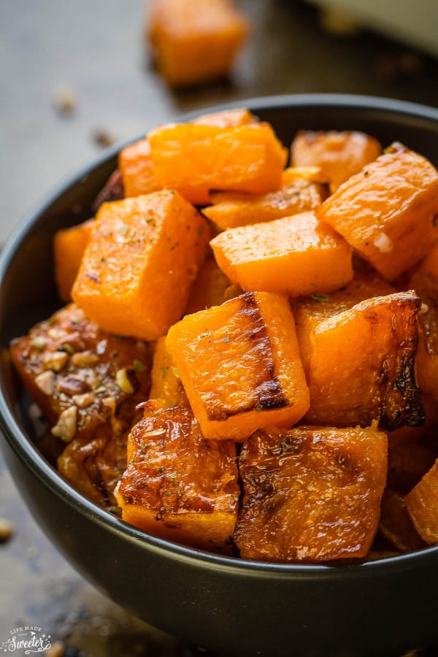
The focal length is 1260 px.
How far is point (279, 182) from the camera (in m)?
0.231
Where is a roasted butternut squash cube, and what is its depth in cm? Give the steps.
Pixel: (310, 493)
Edges: (234, 536), (386, 451)
Size in the image = √((386 - 234)² + (536 - 451)²) = 174 px
True size ≈ 2.7 cm
Depth = focal length · true size / size in the image = 1260 · 2.7 / 174 = 19.6 cm
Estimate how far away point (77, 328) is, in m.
0.233
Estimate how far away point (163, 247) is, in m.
0.222
